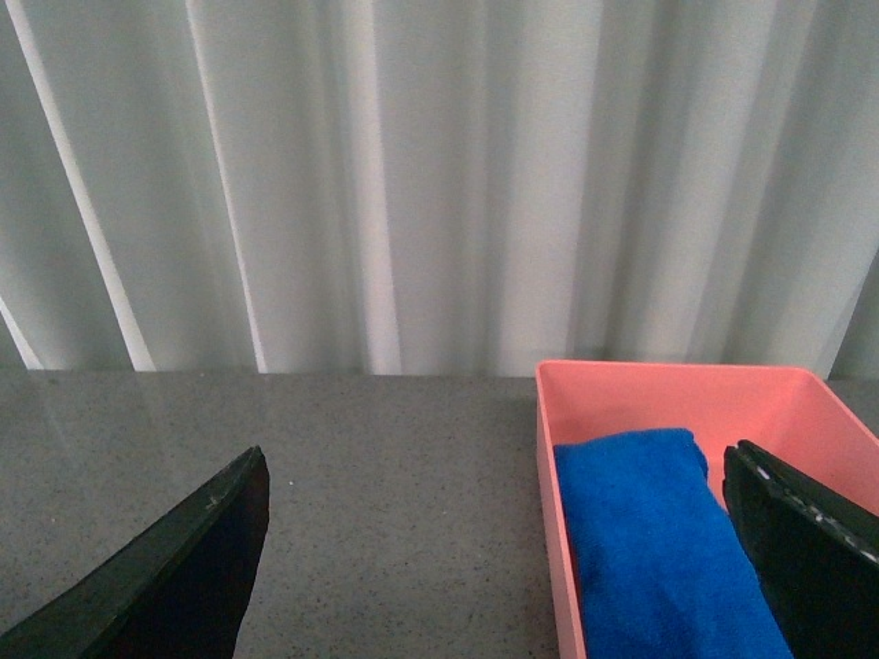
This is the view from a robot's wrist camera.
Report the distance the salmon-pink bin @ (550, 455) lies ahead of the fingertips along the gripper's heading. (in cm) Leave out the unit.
22.1
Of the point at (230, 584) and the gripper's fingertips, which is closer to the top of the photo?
the gripper's fingertips
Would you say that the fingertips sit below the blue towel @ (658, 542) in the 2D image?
no
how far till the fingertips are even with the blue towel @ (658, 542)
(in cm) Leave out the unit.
16.0
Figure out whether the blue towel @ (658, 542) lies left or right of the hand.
right
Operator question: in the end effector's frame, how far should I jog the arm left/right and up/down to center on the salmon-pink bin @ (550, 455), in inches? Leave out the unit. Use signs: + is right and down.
2.8, 7.9
